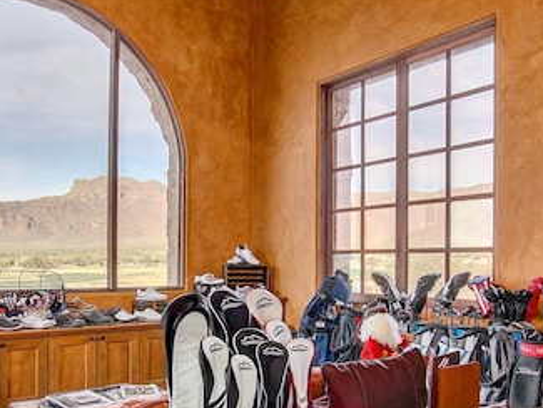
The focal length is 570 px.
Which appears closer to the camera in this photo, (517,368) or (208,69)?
(517,368)

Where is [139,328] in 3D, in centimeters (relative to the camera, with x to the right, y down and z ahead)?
(-120, 114, 505)

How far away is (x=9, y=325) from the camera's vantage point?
4515 millimetres

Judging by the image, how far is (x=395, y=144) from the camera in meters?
5.19

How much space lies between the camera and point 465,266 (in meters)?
4.51

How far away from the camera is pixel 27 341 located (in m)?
4.43

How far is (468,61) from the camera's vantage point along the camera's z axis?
15.4 feet

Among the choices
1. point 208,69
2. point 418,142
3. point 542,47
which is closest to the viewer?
point 542,47

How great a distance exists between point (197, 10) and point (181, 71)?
2.41 feet

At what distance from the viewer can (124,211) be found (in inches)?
231

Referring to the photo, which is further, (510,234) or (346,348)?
(510,234)

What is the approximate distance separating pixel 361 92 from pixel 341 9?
0.83 meters

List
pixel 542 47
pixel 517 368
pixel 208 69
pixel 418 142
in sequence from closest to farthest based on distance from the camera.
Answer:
pixel 517 368, pixel 542 47, pixel 418 142, pixel 208 69

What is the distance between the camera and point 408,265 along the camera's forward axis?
4.96 meters

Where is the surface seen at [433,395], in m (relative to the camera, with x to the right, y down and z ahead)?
(0.59, 0.70, 2.05)

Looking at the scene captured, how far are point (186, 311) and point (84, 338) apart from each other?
11.1 ft

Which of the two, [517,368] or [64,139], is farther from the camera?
[64,139]

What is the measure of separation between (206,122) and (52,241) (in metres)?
2.10

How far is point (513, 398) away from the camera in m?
3.43

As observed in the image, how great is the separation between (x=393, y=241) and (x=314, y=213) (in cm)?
101

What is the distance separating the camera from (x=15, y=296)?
4.83 m

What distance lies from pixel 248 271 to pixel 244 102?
77.9 inches

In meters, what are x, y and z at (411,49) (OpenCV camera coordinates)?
(1.19, -1.30, 5.03)
